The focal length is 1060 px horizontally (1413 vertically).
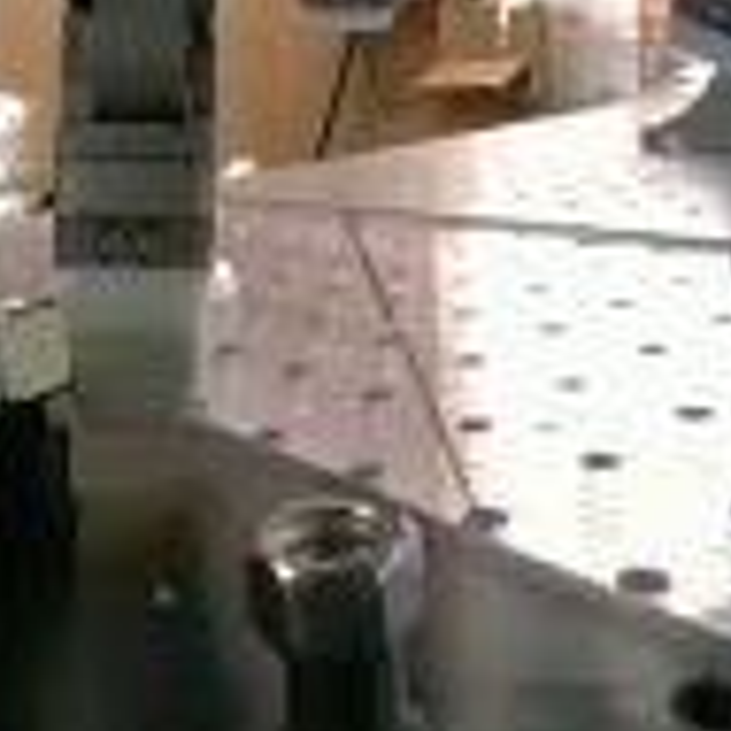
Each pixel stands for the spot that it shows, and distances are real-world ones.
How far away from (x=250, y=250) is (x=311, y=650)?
27.6 cm

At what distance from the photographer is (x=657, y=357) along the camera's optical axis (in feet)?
0.67

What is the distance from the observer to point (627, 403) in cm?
18.2

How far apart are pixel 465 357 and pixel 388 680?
0.13 meters

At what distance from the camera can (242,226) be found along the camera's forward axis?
15.45 inches

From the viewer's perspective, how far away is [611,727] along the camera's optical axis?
3.50 inches

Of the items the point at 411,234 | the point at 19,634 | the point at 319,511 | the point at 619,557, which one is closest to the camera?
the point at 319,511

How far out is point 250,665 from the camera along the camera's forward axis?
0.10 meters

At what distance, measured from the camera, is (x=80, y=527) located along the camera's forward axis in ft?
0.43

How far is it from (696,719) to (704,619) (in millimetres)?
25

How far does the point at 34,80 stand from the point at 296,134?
36.49 inches

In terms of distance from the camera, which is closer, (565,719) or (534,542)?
(565,719)

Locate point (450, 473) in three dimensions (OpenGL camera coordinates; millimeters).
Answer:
(12, -12, -159)

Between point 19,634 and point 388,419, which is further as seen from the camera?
point 388,419

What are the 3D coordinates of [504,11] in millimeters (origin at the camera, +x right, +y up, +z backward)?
(413, 805, -3179)

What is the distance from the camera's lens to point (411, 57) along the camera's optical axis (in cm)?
337.5

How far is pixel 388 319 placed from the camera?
0.25m
